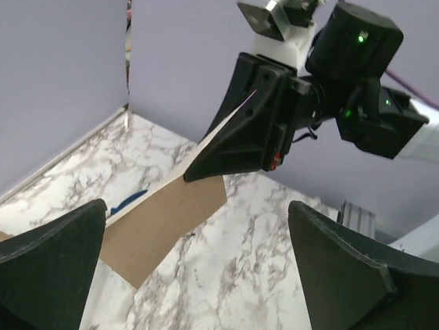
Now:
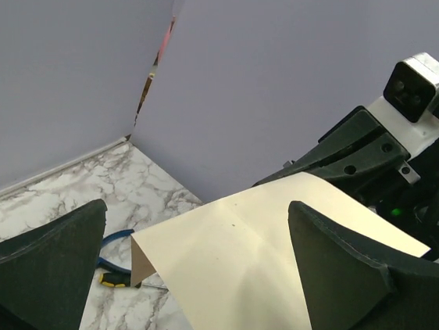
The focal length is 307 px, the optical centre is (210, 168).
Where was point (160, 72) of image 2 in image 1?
[135, 33]
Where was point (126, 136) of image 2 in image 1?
[124, 106]
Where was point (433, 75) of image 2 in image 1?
moved
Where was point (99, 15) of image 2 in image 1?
out of view
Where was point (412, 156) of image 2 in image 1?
moved
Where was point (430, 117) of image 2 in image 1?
moved
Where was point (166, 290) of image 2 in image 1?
[189, 236]
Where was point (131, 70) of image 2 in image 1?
[105, 39]
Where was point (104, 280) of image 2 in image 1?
hidden
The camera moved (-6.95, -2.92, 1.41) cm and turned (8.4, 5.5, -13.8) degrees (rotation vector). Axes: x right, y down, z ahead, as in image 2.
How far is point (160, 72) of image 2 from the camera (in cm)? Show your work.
Same point in image 1: (135, 33)
Lens distortion: small
Without the rotation = (135, 33) rotated by (-8.4, -5.5, 13.8) degrees = (137, 64)
Shift in x = 137 − 160 = -23 px
Pixels from centre = 137 − 210 = -73 px
Depth = (focal length × move right − pixels from centre × move ahead) / shift = (307 × (-6.95) − (-73) × 1.41) / (-23) = (-2133.65 − (-102.93)) / (-23) = -2030.72 / (-23) = 88.3 cm
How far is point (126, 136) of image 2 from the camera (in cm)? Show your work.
Same point in image 1: (124, 106)
Lens distortion: small
Without the rotation = (124, 106) rotated by (-8.4, -5.5, 13.8) degrees = (106, 128)
Shift in x = 106 − 126 = -20 px
Pixels from centre = 106 − 210 = -104 px
Depth = (focal length × move right − pixels from centre × move ahead) / shift = (307 × (-6.95) − (-104) × 1.41) / (-20) = (-2133.65 − (-146.64)) / (-20) = -1987.01 / (-20) = 99.4 cm
